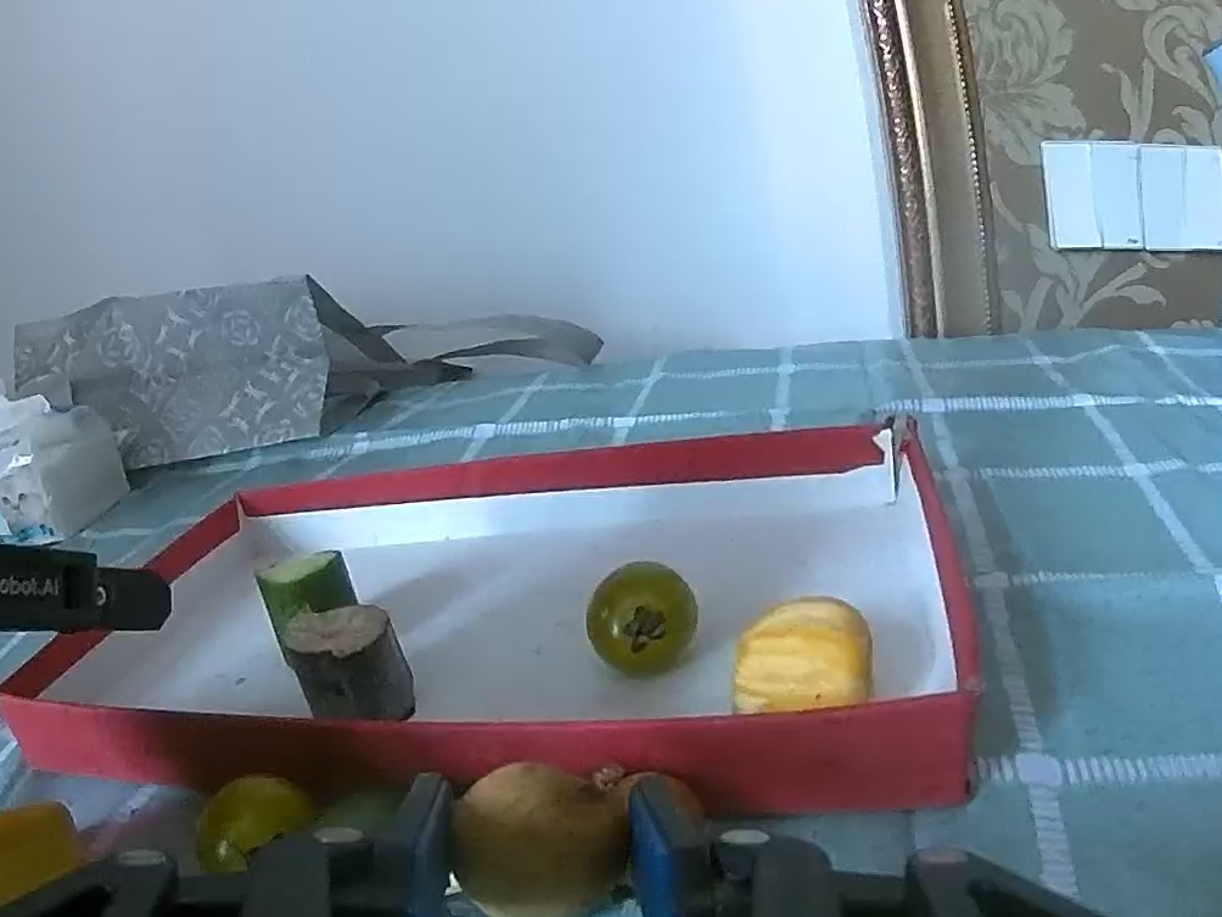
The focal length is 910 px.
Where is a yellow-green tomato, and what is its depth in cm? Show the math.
Position in the image: (643, 613)
Edge pixels: (612, 666), (671, 568)
Size in the image = sqrt((671 - 612)^2 + (666 - 568)^2) = 114 px
Real size: about 3.5 cm
Depth = focal length * real size / size in the image = 910 * 3.5 / 114 = 27.9 cm
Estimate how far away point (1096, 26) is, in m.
0.52
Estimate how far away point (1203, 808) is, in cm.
17.8
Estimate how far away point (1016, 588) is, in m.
0.29
